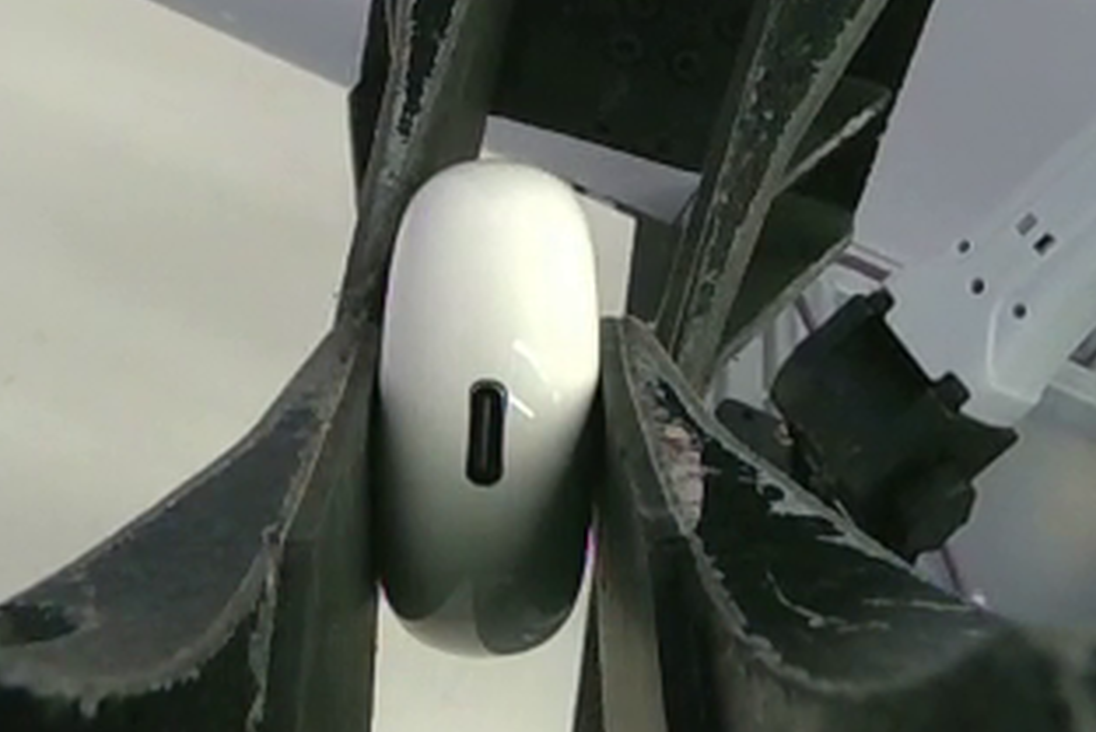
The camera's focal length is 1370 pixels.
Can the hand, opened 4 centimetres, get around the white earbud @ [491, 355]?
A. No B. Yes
B.
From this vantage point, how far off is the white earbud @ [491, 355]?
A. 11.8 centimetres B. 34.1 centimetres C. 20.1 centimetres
A.
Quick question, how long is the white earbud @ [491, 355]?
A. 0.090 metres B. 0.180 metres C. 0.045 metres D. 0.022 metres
C.
